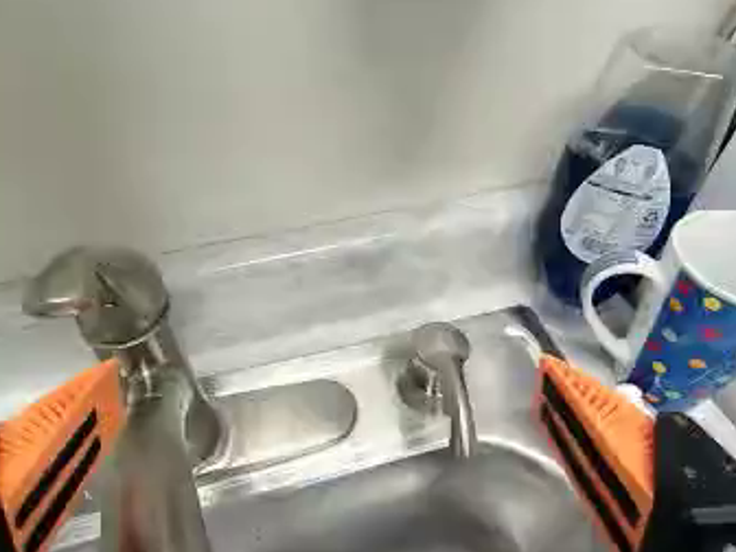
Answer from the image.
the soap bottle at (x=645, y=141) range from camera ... 0.33 metres
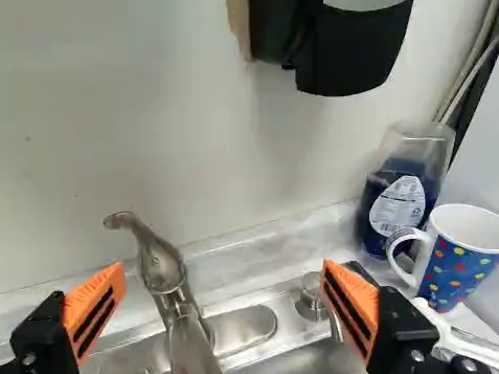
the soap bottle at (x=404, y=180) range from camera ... 0.33 metres
